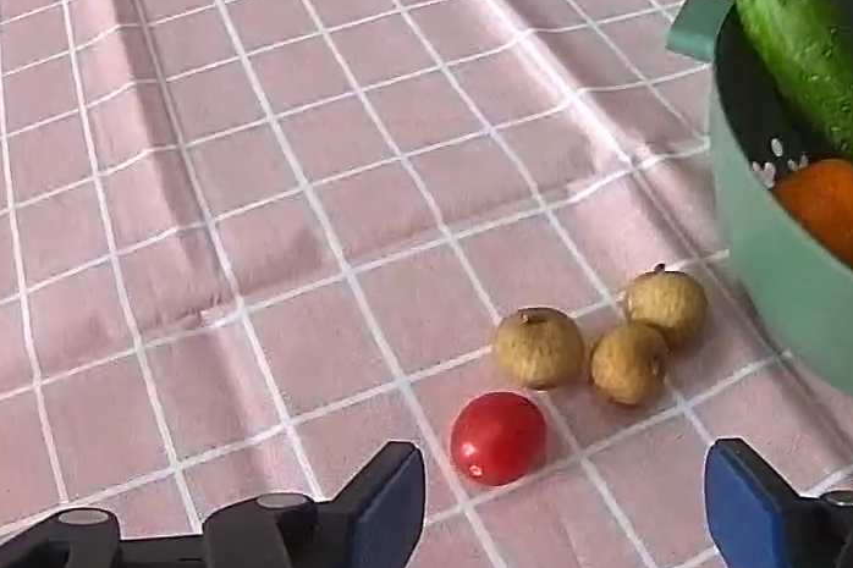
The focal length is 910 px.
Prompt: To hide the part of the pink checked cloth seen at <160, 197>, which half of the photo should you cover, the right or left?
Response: Left.

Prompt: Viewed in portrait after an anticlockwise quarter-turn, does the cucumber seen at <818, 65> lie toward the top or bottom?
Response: Top.

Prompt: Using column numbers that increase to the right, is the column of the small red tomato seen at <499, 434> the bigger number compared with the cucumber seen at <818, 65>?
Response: No.

